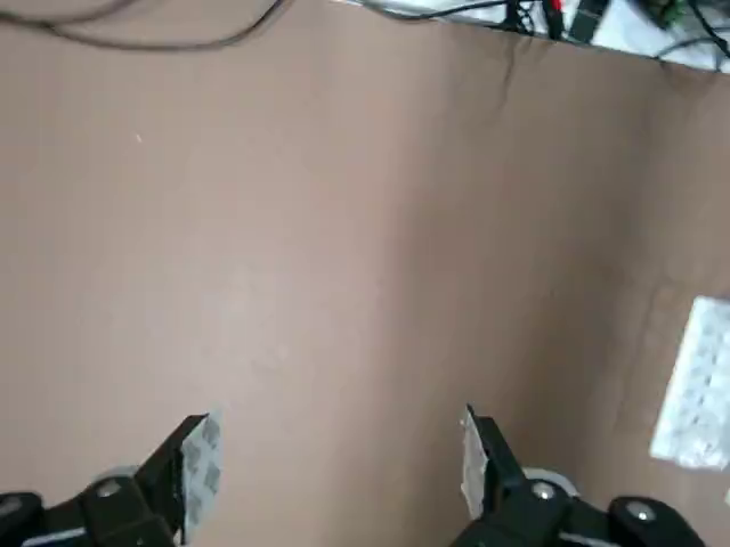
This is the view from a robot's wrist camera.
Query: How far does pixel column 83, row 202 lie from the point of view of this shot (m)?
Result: It's roughly 0.530m from the lens.
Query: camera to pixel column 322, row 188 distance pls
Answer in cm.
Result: 53.8cm or so.
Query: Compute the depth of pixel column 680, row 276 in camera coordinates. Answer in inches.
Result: That's 22.3in.
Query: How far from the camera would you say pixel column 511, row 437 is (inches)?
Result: I'd say 23.0in.
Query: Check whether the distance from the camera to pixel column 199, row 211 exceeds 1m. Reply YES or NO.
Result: NO
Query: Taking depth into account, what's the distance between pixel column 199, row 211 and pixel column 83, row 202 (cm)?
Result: It comes to 13.9cm.
